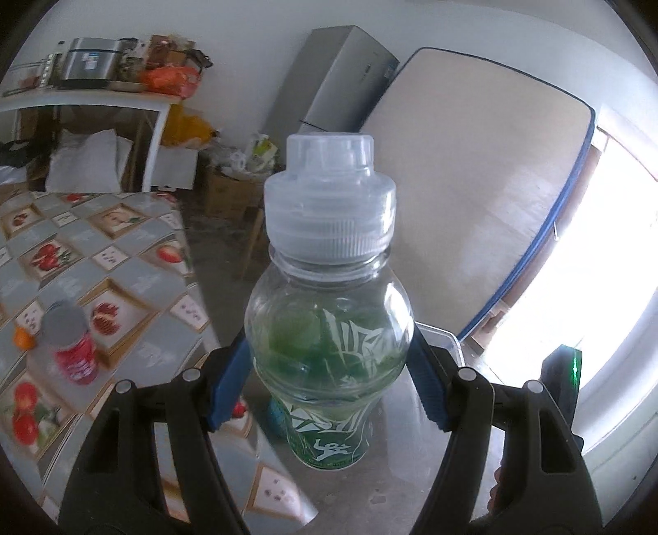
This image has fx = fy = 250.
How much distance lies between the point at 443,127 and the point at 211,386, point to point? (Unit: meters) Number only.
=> 1.686
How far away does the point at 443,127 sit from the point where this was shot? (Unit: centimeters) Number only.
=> 130.2
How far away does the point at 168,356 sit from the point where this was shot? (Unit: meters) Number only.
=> 0.271
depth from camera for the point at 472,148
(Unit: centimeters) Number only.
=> 118.1
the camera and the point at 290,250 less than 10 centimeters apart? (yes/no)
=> Yes.
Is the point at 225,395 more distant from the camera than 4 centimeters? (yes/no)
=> Yes.
